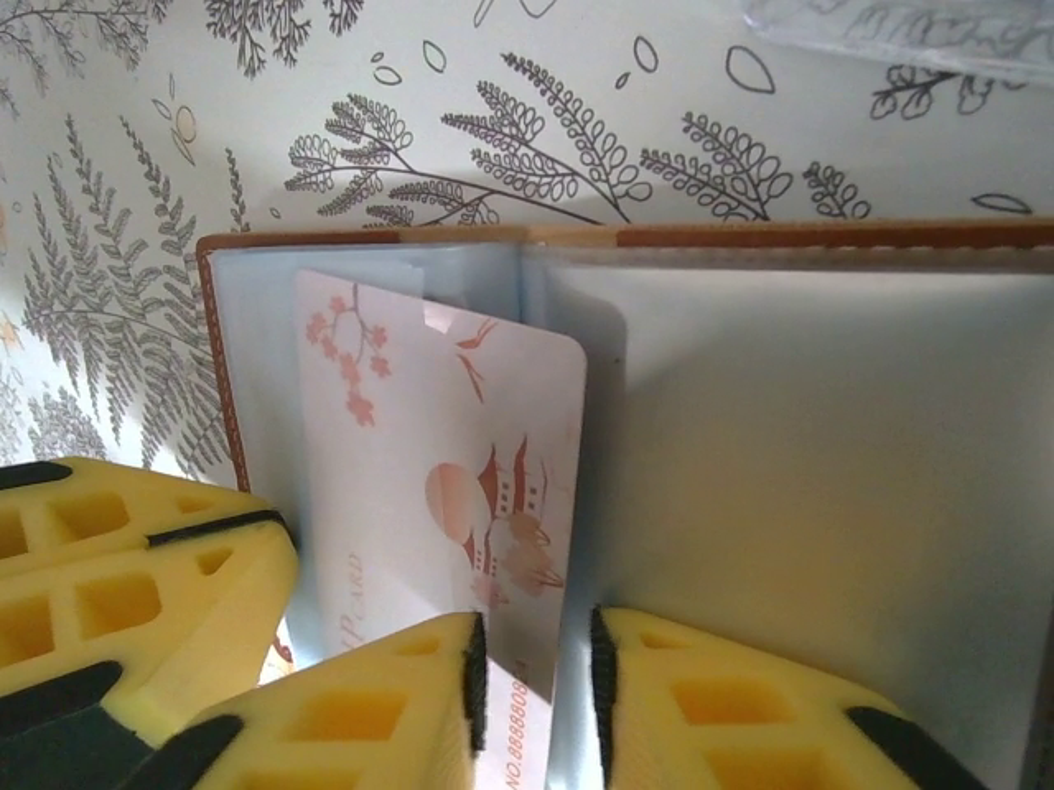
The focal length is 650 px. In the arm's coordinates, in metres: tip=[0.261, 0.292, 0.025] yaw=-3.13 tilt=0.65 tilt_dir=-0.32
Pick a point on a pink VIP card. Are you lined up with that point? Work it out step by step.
Pink VIP card: pixel (445, 410)
Spot straight below the gripper: (540, 639)
Error right in the picture ~ -0.015 m
Error up in the picture ~ 0.033 m
Picture right, in the arm's axes = (cos(yaw), sin(yaw)) = (cos(-3.13), sin(-3.13)) = (-1.000, -0.012)
Picture up, in the arm's axes = (-sin(yaw), cos(yaw)) = (0.012, -1.000)
Move = error right * picture right + error up * picture up = -0.015 * (-1.000, -0.012) + 0.033 * (0.012, -1.000) = (0.015, -0.033) m
New position = tip + move = (0.261, 0.292) + (0.015, -0.033) = (0.276, 0.259) m
Length of the move = sqrt(0.015**2 + (-0.033)**2) = 0.036 m
Lined up (within 0.02 m)? 0.036 >= 0.02, so no
